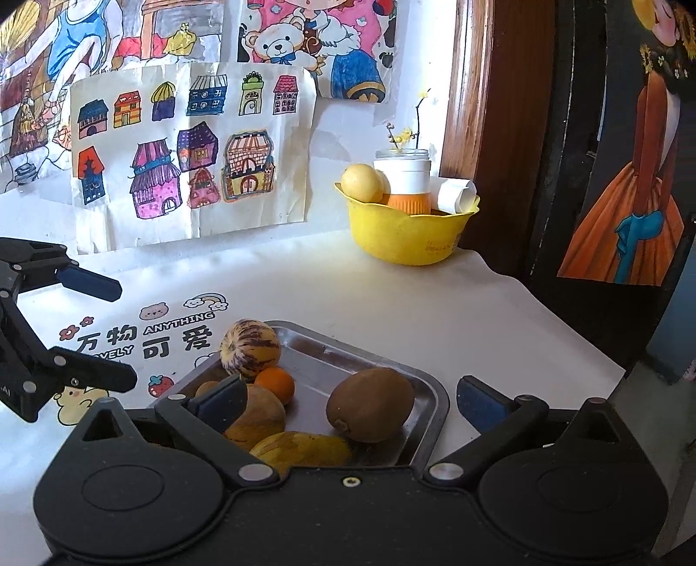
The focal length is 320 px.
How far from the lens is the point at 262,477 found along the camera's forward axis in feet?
0.17

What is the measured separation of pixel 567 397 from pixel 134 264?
1.906 feet

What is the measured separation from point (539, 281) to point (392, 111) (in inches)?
19.72

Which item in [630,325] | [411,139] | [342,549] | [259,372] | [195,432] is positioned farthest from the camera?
[630,325]

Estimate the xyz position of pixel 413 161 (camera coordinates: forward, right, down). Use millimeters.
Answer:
(402, 83, -186)

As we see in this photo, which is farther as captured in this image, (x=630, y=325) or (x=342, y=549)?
(x=630, y=325)

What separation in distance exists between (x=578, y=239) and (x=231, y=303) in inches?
29.09

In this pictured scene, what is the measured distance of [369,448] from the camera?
0.22 metres

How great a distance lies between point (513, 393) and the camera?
0.27m

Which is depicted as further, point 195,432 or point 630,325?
point 630,325

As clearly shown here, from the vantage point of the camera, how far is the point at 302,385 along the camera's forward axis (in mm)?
269

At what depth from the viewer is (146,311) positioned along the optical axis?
336 mm

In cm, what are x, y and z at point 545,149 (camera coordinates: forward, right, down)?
(52.1, 39.3, -30.5)

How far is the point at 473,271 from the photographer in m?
0.47

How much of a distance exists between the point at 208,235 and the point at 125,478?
0.45m

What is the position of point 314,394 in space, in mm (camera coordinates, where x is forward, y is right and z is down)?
(262, -30, 78)

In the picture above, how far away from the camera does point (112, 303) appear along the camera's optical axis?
34.1 cm

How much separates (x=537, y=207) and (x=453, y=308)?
40.1 centimetres

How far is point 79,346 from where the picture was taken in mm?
268

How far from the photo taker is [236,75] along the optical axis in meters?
0.34

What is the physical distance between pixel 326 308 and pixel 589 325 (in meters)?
0.85

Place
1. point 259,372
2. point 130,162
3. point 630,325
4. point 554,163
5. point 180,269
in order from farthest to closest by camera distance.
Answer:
point 630,325 → point 554,163 → point 180,269 → point 130,162 → point 259,372

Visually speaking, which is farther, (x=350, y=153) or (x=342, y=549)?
(x=350, y=153)
